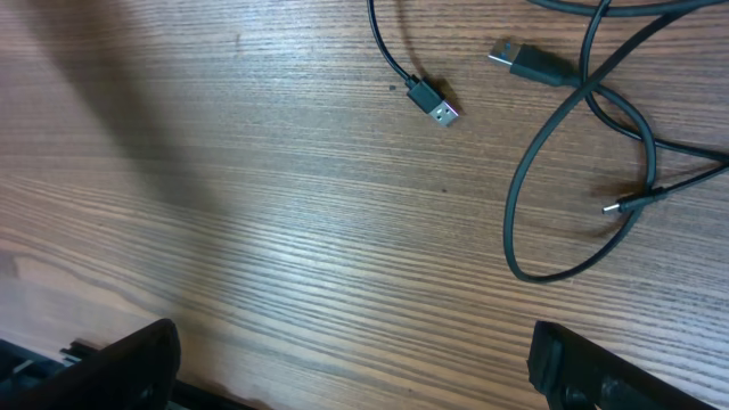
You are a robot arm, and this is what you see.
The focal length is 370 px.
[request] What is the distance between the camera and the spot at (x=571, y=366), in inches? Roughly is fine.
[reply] roughly 3 in
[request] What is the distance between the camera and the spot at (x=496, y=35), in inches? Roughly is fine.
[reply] roughly 8 in
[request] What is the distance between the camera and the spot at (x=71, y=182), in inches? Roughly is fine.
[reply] roughly 14 in
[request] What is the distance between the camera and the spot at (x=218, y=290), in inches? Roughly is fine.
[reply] roughly 14 in
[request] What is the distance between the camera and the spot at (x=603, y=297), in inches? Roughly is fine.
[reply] roughly 9 in
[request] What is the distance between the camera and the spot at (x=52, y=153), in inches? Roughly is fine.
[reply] roughly 14 in
